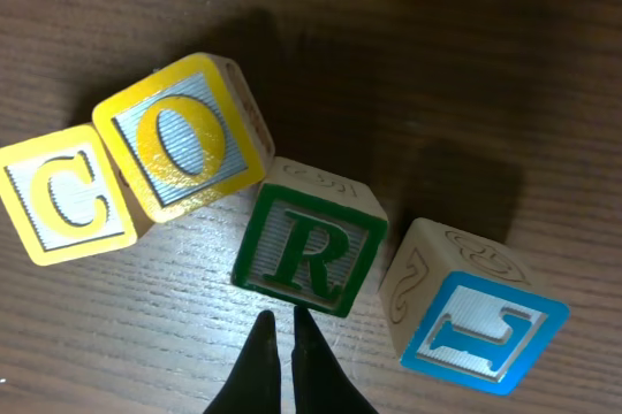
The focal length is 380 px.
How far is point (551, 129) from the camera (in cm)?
10.2
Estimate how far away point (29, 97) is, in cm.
11.1
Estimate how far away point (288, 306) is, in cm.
12.6
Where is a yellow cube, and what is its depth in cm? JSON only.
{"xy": [180, 125], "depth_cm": 8.0}
